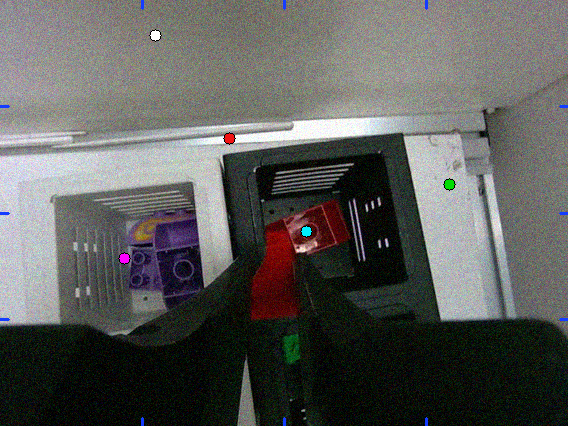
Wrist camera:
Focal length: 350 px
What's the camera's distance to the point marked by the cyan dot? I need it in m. 0.262 m
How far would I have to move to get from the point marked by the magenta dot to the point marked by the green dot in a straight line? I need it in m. 0.303 m
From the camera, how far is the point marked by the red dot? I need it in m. 0.344 m
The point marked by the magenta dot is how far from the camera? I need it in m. 0.267 m
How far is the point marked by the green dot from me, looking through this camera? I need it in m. 0.346 m
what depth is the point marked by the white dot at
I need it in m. 0.222 m
